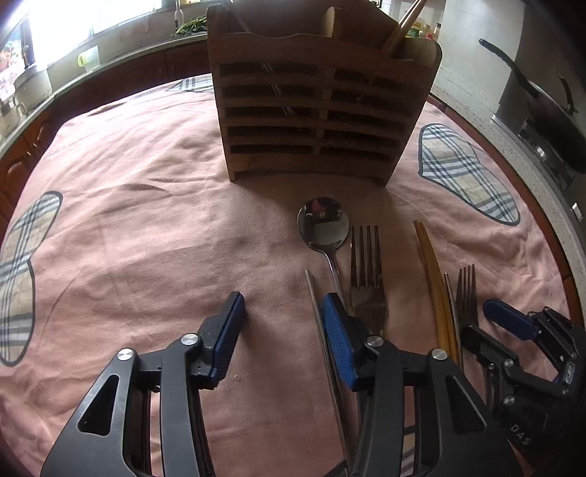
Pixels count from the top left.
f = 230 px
Give me the depth of the spoon seen at (324, 226).

0.140m.

So how far is the slatted wooden utensil holder seen at (322, 99) from the thin metal chopstick seen at (317, 312)?

0.130m.

Where along the depth axis is the slatted wooden utensil holder seen at (322, 99), counting from the camera?

0.123m.

From this vantage point, how far off is the thin metal chopstick seen at (317, 312)?

0.122m.

Find which of the fork seen at (366, 272) and point (315, 358) lies farther from the camera.

The fork seen at (366, 272).

